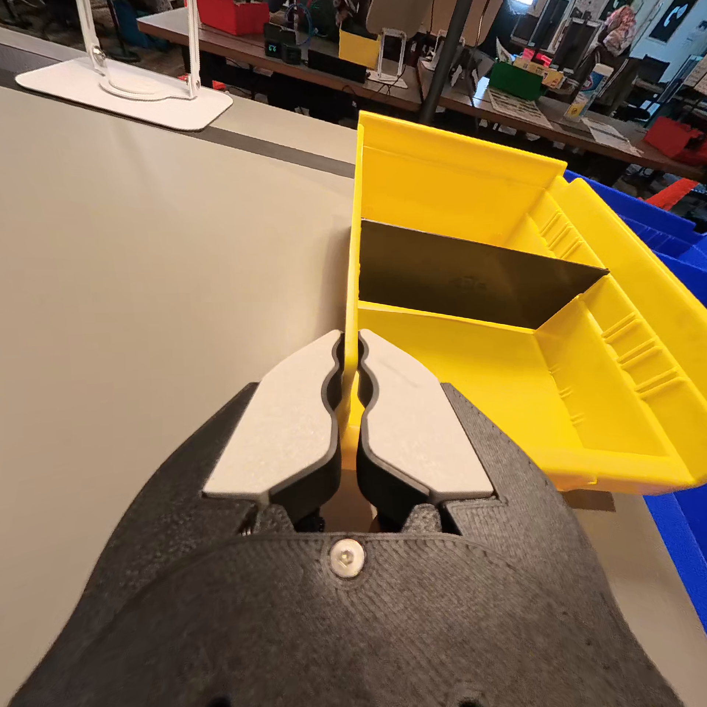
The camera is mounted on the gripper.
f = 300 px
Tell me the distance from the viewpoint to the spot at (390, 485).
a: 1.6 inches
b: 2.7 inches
b
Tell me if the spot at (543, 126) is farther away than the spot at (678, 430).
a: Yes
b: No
a
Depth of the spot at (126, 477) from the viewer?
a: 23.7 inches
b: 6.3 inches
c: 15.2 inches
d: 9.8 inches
b
